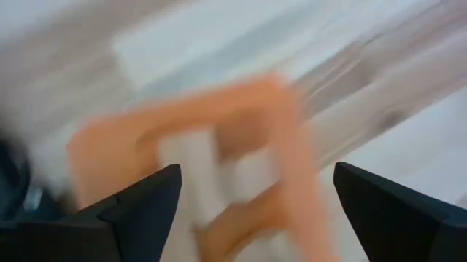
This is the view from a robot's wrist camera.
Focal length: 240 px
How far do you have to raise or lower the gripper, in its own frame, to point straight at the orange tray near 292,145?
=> down 2.4 cm
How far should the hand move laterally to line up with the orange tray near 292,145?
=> right 3.8 cm
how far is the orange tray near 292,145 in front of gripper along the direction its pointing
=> about 9.0 cm
